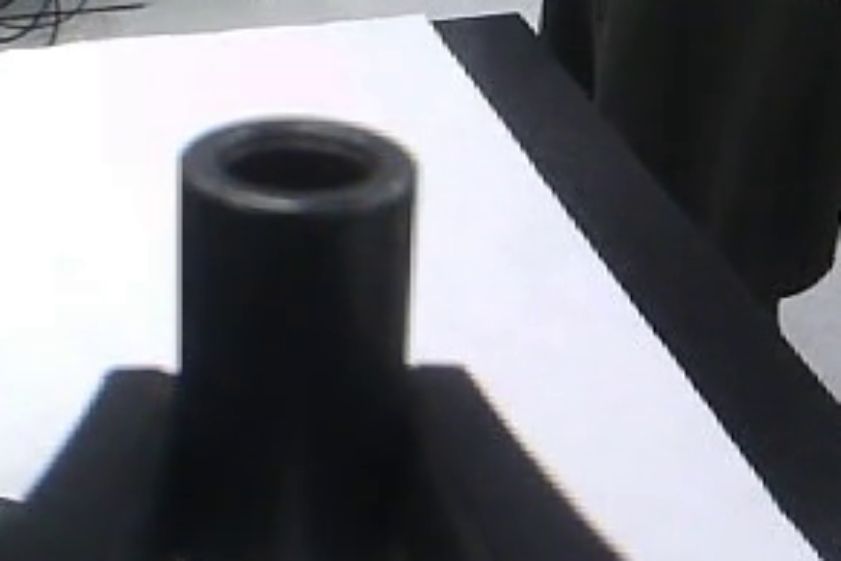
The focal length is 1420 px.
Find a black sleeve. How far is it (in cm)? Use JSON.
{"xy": [293, 348], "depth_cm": 10.4}
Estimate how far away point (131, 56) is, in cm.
88.5
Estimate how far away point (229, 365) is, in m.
0.105
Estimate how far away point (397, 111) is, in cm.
87.8
